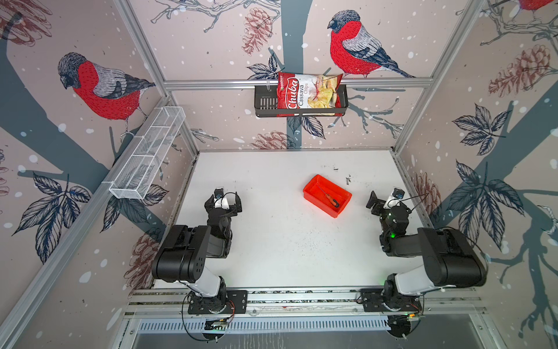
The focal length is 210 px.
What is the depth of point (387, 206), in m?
0.790
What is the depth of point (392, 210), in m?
0.719
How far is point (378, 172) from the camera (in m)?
1.130
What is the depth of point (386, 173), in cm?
112.8
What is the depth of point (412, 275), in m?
0.579
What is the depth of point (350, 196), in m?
0.967
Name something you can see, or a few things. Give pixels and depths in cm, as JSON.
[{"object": "aluminium base rail", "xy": [274, 303], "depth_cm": 75.9}]
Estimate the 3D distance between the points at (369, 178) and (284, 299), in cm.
70.3
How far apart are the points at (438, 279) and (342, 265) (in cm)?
42.7
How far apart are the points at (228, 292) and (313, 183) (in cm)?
58.0
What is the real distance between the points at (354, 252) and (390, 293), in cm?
22.6
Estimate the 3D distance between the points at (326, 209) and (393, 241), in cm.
30.4
